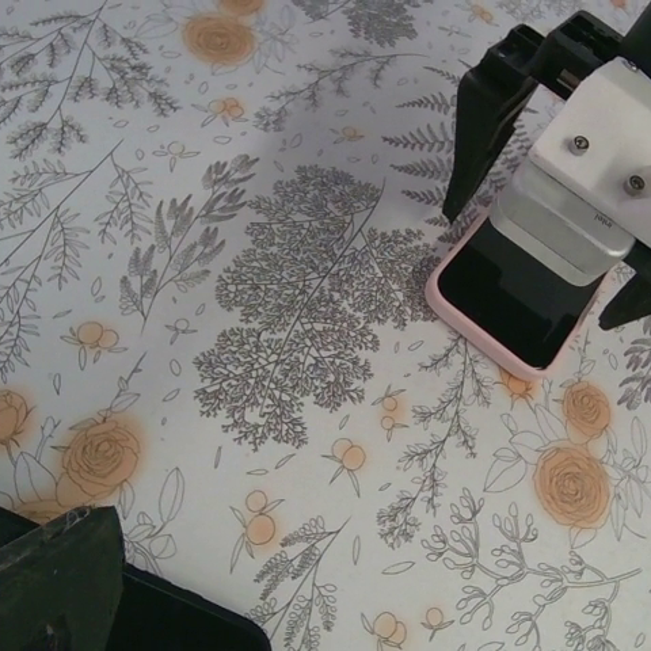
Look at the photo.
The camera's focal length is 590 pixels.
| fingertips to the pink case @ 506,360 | 20cm |
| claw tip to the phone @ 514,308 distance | 21cm |
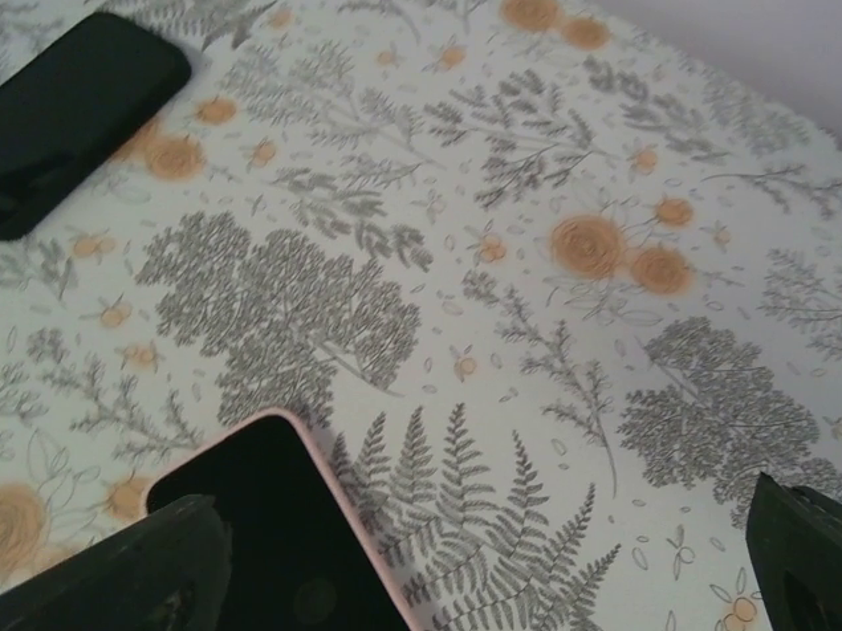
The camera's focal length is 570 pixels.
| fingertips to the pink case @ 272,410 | 19cm |
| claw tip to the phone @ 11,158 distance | 36cm |
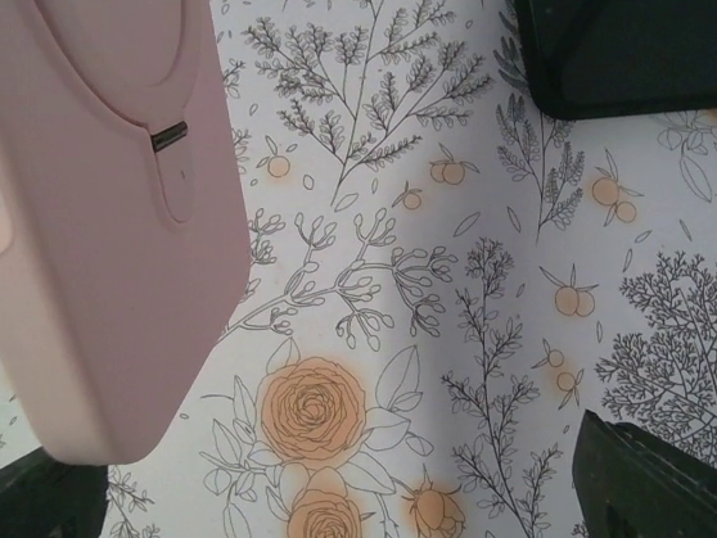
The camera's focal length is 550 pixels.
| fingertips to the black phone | 22cm |
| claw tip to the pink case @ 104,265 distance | 5cm |
